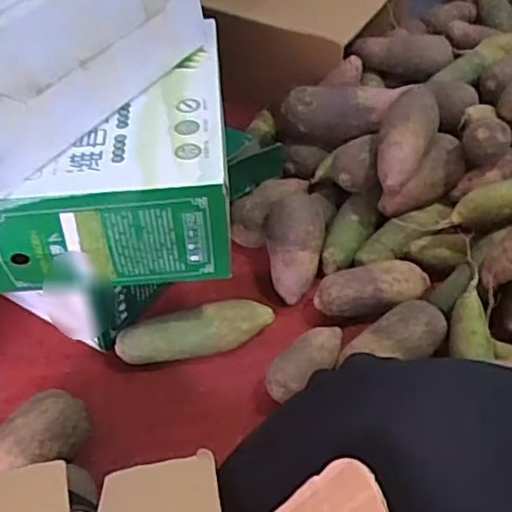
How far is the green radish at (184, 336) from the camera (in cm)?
78.2
